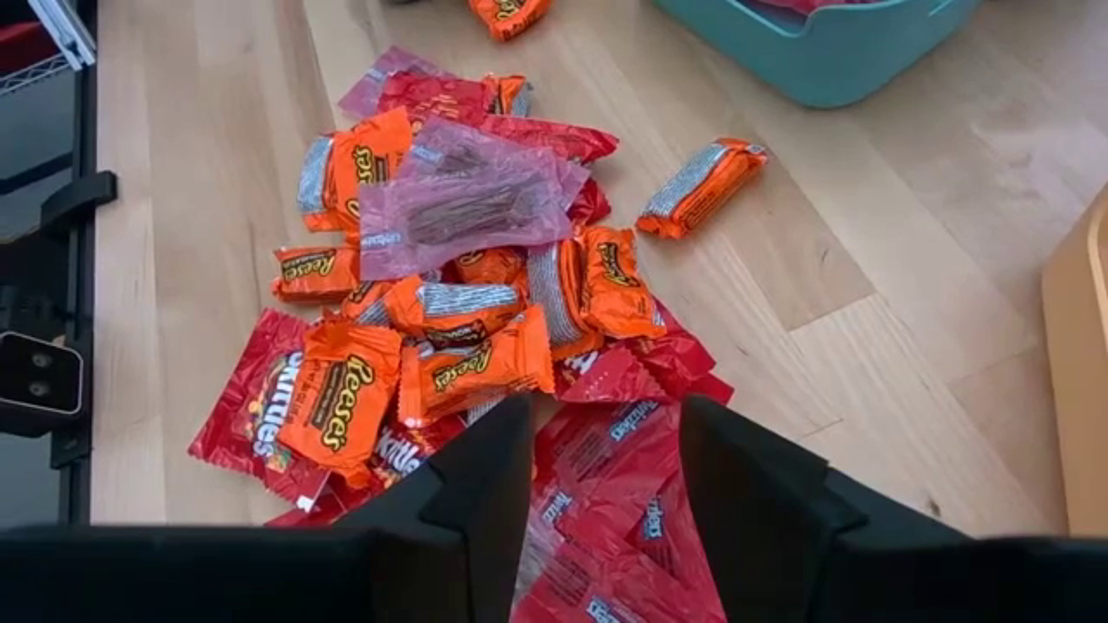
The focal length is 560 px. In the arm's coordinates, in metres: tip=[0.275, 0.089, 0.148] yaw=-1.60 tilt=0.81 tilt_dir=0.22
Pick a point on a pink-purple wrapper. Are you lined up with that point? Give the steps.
Pink-purple wrapper: pixel (463, 201)
Going straight down, the gripper lands at: (668, 495)
Offset right in the picture ~ -0.096 m
Offset up in the picture ~ 0.151 m
Picture right, in the arm's axes = (cos(yaw), sin(yaw)) = (cos(-1.60), sin(-1.60)) = (-0.029, -1.000)
Picture up, in the arm's axes = (-sin(yaw), cos(yaw)) = (1.000, -0.029)
Move = offset right * picture right + offset up * picture up = -0.096 * (-0.029, -1.000) + 0.151 * (1.000, -0.029) = (0.154, 0.092) m
Target = tip + move = (0.275, 0.089) + (0.154, 0.092) = (0.429, 0.181) m
Length of the move = sqrt(0.154**2 + 0.092**2) = 0.179 m
Lined up (within 0.02 m)? 0.179 >= 0.02, so no
